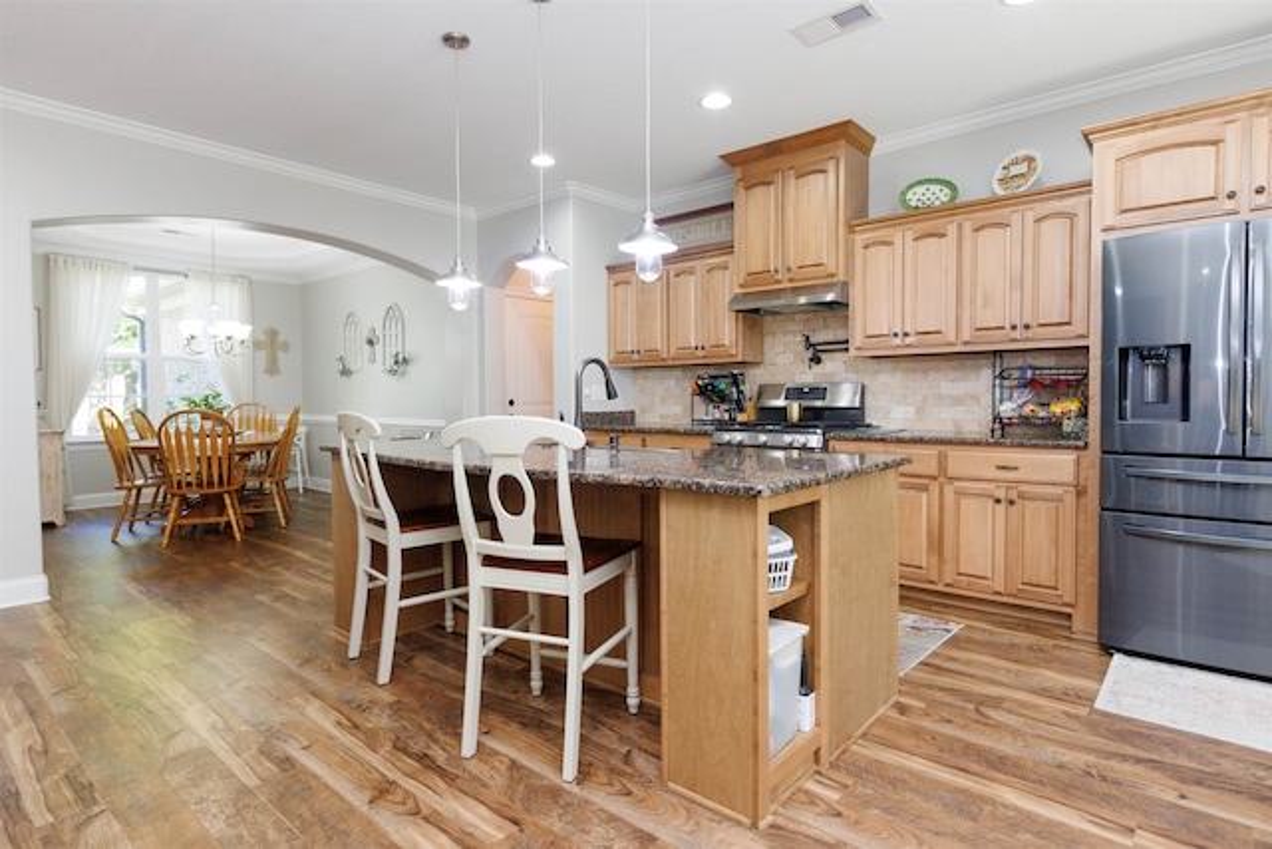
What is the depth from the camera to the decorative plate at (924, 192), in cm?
394.9
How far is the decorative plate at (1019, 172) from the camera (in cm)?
368.9
